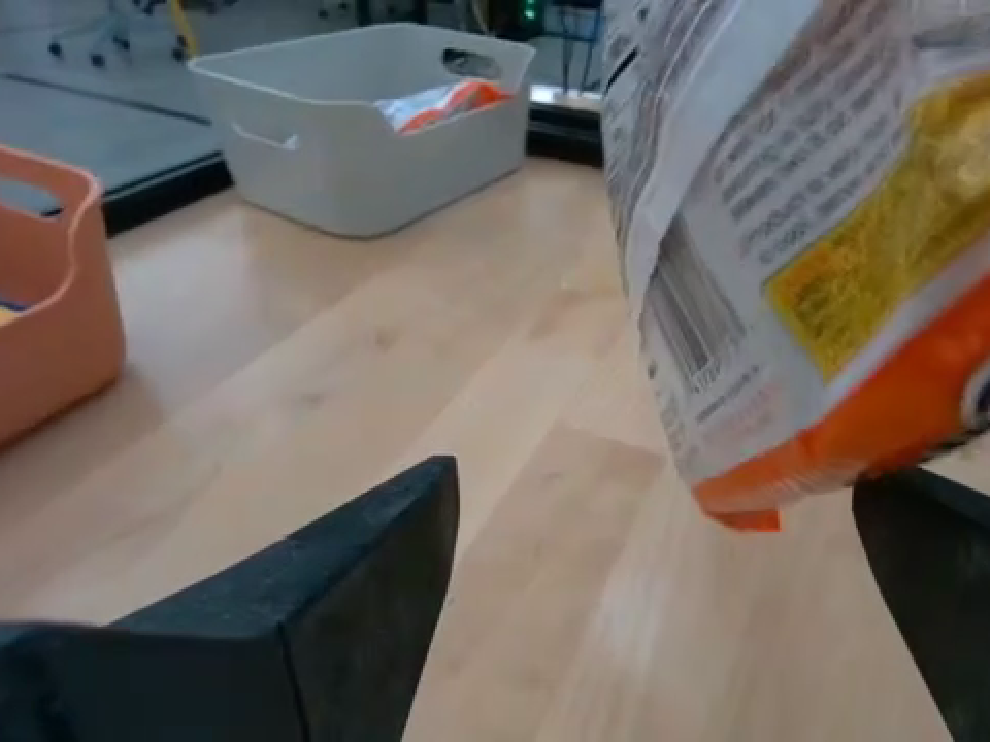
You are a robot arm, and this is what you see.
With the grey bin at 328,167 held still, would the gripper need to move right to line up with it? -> no
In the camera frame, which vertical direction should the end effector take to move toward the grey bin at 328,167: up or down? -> up
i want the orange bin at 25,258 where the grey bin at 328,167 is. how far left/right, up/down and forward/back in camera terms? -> right: 103mm, up: 65mm, forward: 80mm
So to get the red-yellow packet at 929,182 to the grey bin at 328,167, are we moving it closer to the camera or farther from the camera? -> farther
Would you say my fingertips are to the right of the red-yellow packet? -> no
